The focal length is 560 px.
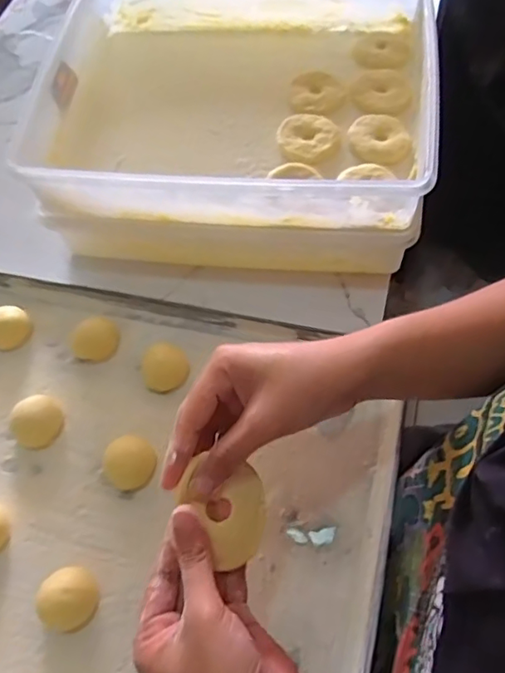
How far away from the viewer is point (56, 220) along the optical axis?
525 millimetres

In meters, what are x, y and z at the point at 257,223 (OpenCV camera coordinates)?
(0.004, -0.099, 0.489)

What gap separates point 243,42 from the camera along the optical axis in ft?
2.013

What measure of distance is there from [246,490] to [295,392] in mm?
70

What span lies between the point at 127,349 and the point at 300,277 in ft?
0.589

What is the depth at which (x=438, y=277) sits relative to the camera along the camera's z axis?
1.401 metres

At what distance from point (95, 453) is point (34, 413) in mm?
62

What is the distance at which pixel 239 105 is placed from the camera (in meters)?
0.562

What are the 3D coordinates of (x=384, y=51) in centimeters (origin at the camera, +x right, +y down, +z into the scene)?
(13.6, -29.4, 56.7)

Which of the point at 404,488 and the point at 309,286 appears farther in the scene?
the point at 309,286

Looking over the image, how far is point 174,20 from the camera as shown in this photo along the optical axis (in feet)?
2.000

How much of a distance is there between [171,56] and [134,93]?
0.069 metres

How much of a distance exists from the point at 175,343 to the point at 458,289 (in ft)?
3.585

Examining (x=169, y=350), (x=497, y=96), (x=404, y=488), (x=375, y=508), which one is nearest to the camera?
(x=404, y=488)

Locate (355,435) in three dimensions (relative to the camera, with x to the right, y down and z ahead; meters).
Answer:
(0.085, 0.082, 0.465)

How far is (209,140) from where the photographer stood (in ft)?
1.792

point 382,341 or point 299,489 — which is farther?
point 299,489

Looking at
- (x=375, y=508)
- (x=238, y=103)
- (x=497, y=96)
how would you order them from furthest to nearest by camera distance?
(x=497, y=96) → (x=238, y=103) → (x=375, y=508)

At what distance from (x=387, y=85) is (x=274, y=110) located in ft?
0.370

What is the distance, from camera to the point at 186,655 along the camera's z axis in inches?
11.24

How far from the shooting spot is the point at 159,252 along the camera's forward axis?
548 millimetres

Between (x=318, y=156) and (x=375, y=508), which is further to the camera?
(x=318, y=156)

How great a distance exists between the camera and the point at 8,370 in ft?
1.732
